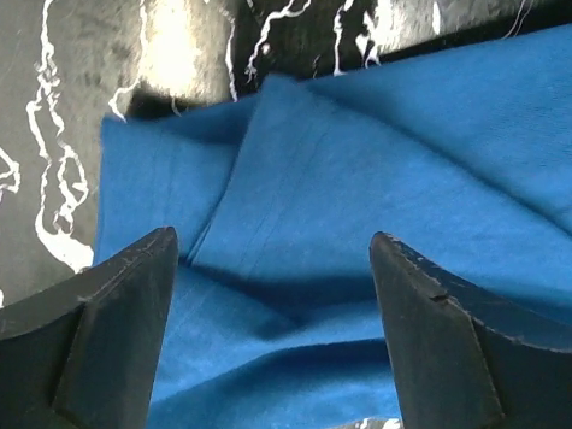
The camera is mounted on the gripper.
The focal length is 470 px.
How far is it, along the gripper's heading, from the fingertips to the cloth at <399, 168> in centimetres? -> Something like 3.9cm.
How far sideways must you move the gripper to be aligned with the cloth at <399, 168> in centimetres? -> About 4.7cm right.
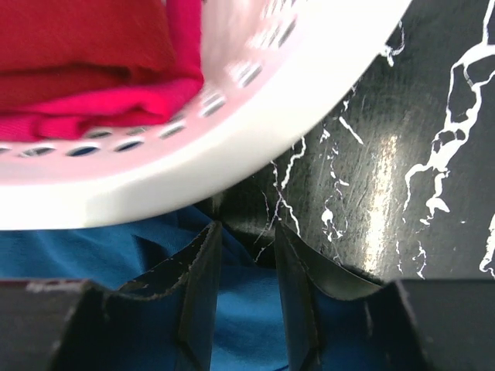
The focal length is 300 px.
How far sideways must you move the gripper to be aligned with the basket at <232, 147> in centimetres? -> About 0.2cm left.
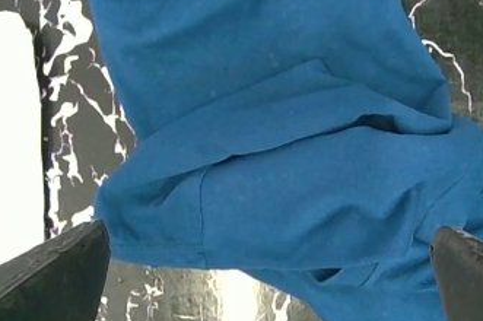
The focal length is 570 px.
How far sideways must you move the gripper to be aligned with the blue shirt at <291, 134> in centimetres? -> About 0.8cm right.
